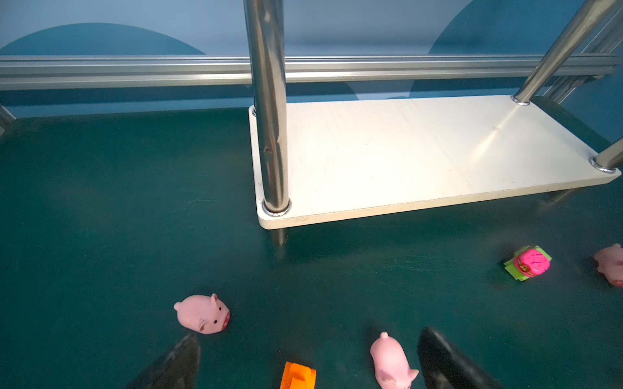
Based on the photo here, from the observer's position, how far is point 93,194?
292mm

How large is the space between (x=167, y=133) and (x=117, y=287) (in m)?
0.243

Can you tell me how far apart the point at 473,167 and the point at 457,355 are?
11.37 inches

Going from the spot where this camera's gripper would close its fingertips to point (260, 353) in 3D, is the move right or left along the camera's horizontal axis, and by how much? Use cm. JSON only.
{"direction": "left", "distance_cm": 4.4}

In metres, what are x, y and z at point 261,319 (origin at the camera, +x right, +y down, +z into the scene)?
(-0.047, 0.100, 0.228)

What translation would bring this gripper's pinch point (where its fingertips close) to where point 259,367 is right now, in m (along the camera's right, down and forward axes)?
(-0.044, 0.082, 0.112)

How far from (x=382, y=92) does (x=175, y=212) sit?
429 mm

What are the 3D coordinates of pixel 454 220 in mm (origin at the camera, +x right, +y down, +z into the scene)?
(216, 6, 319)

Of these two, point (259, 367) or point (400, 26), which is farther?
point (400, 26)

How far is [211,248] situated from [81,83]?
288mm

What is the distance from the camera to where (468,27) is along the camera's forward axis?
403 millimetres

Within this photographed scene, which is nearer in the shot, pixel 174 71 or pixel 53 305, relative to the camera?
pixel 53 305

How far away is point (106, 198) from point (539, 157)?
1.969 feet

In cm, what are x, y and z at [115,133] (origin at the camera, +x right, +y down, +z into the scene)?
(-31.4, -12.7, 35.8)

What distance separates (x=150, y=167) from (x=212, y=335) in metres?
0.250

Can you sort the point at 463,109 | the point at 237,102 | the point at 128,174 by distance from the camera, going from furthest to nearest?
the point at 237,102 > the point at 463,109 > the point at 128,174

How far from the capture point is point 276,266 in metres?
0.259

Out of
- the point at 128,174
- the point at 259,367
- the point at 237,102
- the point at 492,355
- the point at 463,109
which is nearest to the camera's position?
the point at 259,367

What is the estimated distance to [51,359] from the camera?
0.195 meters

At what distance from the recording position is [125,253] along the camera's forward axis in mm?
252

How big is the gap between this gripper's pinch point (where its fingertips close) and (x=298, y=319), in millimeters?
146

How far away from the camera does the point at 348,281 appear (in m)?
0.257

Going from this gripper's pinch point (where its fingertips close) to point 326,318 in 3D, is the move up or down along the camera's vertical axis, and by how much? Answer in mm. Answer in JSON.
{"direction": "down", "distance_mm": 51}

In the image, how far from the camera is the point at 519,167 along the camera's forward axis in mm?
293

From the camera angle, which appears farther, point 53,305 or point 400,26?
point 400,26

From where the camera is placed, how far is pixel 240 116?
410 mm

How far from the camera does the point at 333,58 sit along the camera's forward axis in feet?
1.206
